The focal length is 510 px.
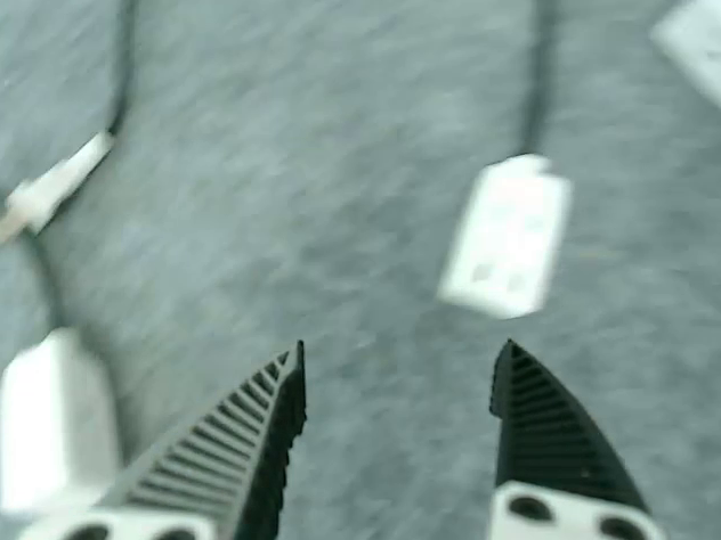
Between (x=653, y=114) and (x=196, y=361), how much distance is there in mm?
203

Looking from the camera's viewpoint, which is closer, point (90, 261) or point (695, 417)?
point (695, 417)

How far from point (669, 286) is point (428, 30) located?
0.460ft

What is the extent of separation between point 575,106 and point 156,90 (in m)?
0.173

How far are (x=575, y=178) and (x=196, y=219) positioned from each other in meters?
0.150

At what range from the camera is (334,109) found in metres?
0.212

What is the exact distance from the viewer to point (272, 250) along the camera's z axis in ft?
0.655

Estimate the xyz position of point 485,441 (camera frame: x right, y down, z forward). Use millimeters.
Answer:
(44, 60, 181)

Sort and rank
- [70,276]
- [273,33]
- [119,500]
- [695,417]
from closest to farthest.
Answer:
[119,500], [695,417], [70,276], [273,33]

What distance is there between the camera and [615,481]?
3.19 inches

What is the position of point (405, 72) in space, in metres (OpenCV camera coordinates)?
(0.019, -0.082, 0.215)

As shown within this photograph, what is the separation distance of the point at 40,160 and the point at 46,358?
0.299 ft

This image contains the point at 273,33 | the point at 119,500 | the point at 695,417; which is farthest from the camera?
the point at 273,33

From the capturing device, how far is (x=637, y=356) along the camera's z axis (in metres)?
0.185

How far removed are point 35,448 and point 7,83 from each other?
16.0 cm

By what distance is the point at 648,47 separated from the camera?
0.213 m

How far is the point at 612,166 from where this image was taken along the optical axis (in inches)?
7.96

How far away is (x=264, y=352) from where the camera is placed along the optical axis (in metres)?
0.191

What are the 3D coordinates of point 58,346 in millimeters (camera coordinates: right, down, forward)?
(-102, 26, 174)

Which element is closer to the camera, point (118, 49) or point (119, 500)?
point (119, 500)

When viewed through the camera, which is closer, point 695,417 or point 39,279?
point 695,417

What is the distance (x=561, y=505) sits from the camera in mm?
75

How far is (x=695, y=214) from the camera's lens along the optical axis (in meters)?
0.197
